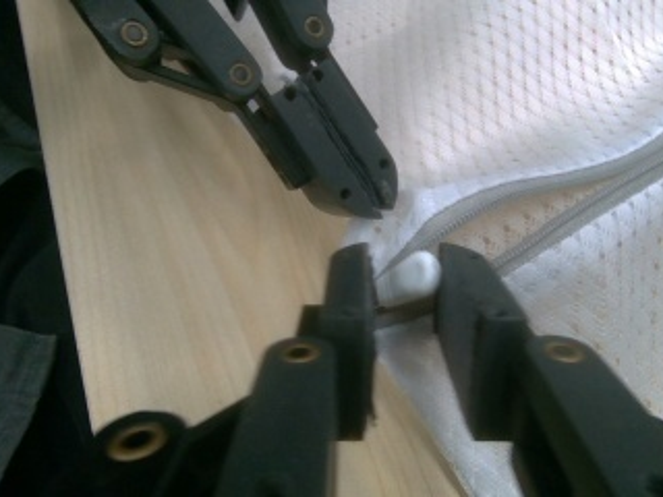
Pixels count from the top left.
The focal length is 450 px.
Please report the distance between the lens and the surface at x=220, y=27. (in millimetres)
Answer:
97 millimetres
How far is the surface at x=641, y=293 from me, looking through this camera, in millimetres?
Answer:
116 millimetres
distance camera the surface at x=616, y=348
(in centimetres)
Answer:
11.5 centimetres
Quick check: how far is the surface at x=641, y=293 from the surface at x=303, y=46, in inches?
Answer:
4.3 inches
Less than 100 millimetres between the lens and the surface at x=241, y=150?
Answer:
no
